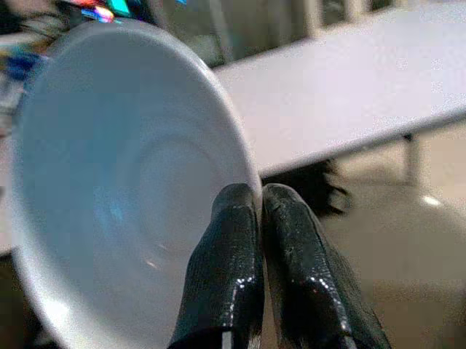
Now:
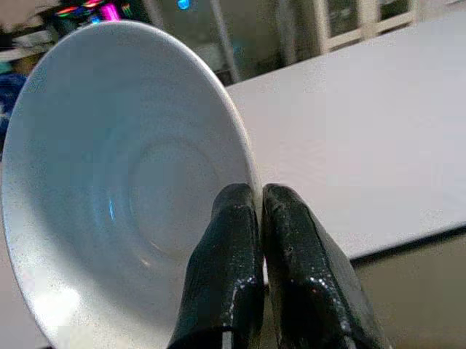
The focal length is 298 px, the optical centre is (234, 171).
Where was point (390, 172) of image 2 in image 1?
[352, 106]
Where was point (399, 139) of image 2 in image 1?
[361, 88]
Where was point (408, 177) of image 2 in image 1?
[363, 107]
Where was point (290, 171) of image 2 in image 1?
[282, 113]
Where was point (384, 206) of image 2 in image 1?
[345, 123]
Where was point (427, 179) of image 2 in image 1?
[374, 107]
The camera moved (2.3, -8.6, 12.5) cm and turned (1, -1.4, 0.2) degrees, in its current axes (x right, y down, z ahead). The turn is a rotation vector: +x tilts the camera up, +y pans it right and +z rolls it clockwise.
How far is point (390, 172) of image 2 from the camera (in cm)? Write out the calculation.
In image 1: (352, 106)
Lens distortion: small
Corrected for the turn = (352, 106) rotated by (-1, 1.4, -0.2) degrees = (360, 110)
Shift in y = 110 - 172 = -62 px
Pixels from centre = 110 - 171 = -61 px
Depth = (focal length · move down - pixels from centre · move ahead) / shift = (298 · (-8.6) - (-61) · 12.5) / (-62) = (-2562.8 - (-762.5)) / (-62) = -1800.3 / (-62) = 29.0 cm
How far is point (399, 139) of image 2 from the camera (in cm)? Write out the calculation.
In image 1: (361, 88)
Lens distortion: small
Corrected for the turn = (361, 88) rotated by (-1, 1.4, -0.2) degrees = (369, 92)
Shift in y = 92 - 139 = -47 px
Pixels from centre = 92 - 171 = -79 px
Depth = (focal length · move down - pixels from centre · move ahead) / shift = (298 · (-8.6) - (-79) · 12.5) / (-47) = (-2562.8 - (-987.5)) / (-47) = -1575.3 / (-47) = 33.5 cm
